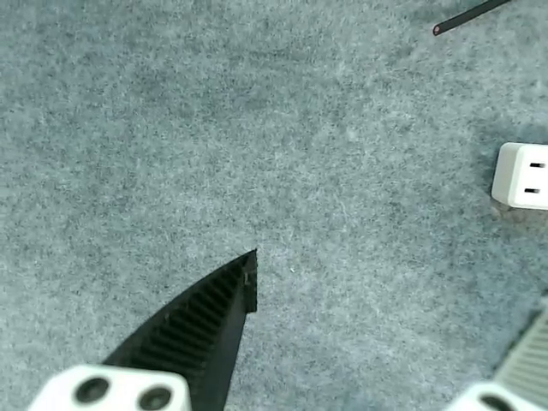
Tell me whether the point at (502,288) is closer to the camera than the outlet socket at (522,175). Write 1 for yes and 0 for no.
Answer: 0
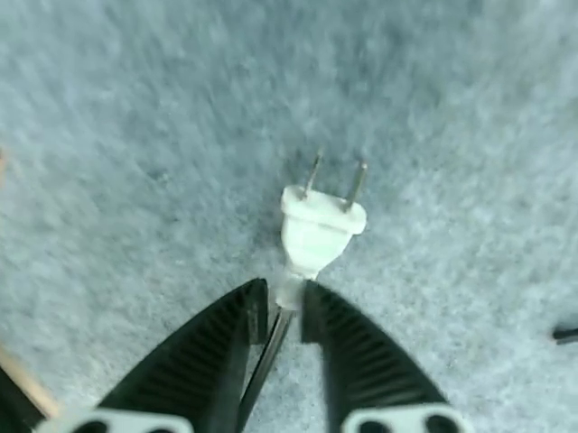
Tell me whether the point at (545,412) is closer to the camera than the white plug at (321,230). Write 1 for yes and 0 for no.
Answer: 0
